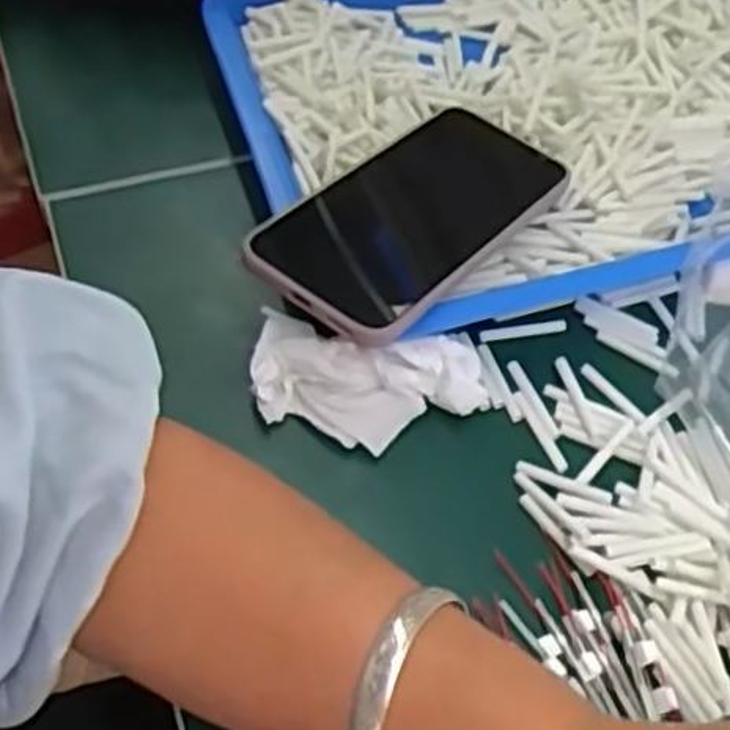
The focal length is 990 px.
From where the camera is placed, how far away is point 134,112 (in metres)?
0.490

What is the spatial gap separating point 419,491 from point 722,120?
262 mm

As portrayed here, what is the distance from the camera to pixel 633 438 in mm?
398

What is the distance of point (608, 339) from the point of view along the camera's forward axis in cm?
43.4

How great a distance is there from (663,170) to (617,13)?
11.8cm

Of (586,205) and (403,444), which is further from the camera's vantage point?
(586,205)

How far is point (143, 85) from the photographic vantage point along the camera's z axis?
0.502 meters

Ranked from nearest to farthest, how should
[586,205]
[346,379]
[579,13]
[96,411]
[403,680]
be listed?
1. [403,680]
2. [96,411]
3. [346,379]
4. [586,205]
5. [579,13]

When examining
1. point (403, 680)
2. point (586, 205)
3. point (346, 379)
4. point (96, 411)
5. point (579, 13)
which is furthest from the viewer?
point (579, 13)

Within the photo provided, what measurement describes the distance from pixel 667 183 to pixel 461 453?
18.1cm

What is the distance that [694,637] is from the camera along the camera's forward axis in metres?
0.347

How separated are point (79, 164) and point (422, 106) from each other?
6.49 inches

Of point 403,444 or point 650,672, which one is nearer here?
point 650,672

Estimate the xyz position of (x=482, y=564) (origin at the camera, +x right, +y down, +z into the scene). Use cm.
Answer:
(4.4, 7.5, 36.9)

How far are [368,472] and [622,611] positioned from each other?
110mm

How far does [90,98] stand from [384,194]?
165 mm

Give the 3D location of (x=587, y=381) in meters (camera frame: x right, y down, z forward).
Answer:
(0.095, 0.007, 0.416)

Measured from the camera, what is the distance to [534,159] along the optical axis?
0.468 metres

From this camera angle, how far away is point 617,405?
1.342 ft

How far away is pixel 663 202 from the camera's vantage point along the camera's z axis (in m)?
0.464

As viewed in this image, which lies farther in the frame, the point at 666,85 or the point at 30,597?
the point at 666,85

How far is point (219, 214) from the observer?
0.474 meters

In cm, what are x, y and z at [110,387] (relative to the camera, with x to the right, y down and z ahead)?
(-7.8, 0.7, 31.2)
